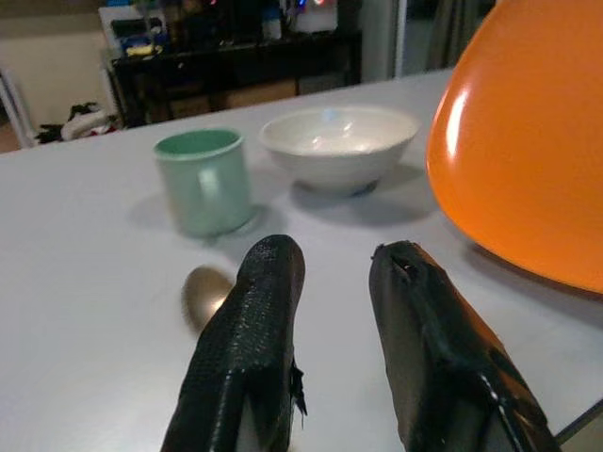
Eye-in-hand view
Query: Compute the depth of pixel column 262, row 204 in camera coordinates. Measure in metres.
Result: 0.396 m
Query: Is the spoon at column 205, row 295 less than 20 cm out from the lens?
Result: nope
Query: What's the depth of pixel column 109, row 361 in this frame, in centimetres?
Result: 23.6 cm
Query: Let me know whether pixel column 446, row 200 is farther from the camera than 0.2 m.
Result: yep
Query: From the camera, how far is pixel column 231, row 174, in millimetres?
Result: 329 mm
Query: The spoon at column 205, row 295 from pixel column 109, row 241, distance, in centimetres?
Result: 15.0 cm
